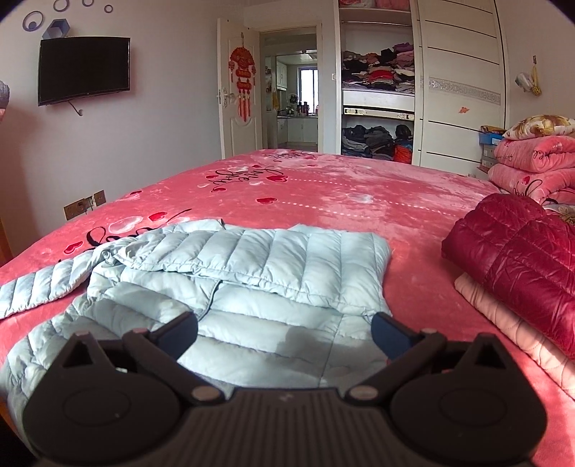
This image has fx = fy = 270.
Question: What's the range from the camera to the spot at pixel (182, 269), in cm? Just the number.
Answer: 31.4

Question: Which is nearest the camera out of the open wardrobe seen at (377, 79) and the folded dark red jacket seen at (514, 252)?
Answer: folded dark red jacket

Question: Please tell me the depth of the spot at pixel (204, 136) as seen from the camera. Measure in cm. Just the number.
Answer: 215.1

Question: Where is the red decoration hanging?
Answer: It's hanging on the open white door.

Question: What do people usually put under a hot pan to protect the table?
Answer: A trivet

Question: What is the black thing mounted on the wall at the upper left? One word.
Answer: TV

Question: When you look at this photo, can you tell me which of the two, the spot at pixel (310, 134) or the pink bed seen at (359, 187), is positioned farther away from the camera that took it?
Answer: spot at pixel (310, 134)

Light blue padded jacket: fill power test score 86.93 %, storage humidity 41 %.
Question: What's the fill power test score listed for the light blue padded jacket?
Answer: The listed fill power test score is 86.93 %.

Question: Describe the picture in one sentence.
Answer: A light blue padded jacket is spread out on a wide pink-red surface, with black gripper parts in the foreground and a wall TV, a door and a wardrobe behind.

